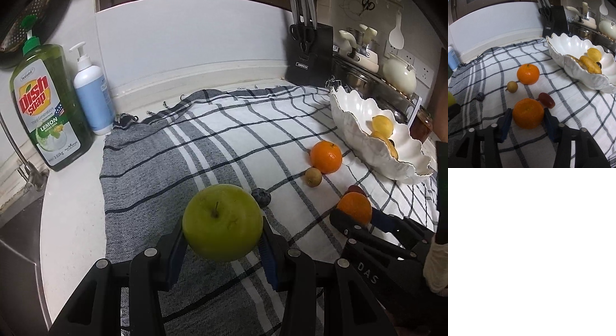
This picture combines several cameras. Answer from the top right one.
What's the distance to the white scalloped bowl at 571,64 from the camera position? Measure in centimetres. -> ~12.2 centimetres
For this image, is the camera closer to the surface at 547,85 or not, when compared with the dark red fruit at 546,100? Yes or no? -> No
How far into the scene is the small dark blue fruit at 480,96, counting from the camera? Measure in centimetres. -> ~14.2 centimetres
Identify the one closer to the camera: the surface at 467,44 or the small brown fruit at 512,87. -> The small brown fruit at 512,87
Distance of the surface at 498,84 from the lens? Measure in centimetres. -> ~17.9 centimetres
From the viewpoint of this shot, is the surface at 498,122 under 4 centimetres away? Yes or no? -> No
